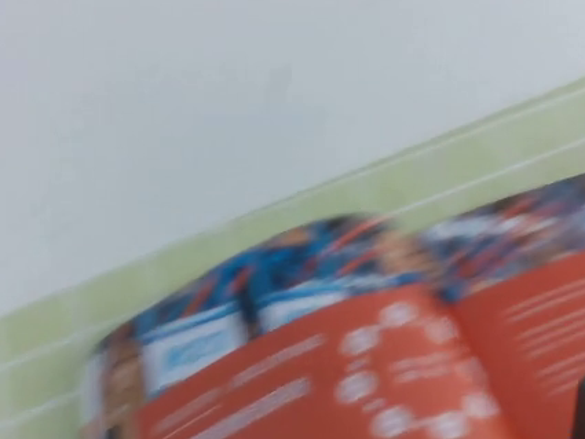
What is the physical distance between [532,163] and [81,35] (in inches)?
12.79

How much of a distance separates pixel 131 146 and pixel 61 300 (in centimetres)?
11.2

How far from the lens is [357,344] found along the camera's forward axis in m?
0.413

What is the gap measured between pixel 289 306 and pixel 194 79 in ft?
0.464

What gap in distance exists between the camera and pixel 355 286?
44.0cm

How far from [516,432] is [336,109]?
0.234m

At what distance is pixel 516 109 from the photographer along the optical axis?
628 mm

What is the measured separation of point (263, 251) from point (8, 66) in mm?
167

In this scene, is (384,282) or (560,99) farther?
(560,99)

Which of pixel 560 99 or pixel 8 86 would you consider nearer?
pixel 8 86

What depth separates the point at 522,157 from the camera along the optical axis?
0.593 m

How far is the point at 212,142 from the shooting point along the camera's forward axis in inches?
20.06

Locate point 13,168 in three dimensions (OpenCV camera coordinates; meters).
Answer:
(-0.153, -0.028, 0.462)

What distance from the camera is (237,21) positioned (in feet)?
1.506

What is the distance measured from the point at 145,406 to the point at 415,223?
0.714 ft

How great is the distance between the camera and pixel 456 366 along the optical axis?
1.339 ft

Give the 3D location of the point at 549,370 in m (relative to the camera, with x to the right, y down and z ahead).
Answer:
(0.133, 0.078, 0.428)

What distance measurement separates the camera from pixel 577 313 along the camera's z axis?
17.86 inches

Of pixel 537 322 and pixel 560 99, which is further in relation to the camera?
pixel 560 99

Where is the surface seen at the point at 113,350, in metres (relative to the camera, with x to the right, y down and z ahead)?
(-0.099, 0.073, 0.465)

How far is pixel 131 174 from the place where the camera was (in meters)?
0.498
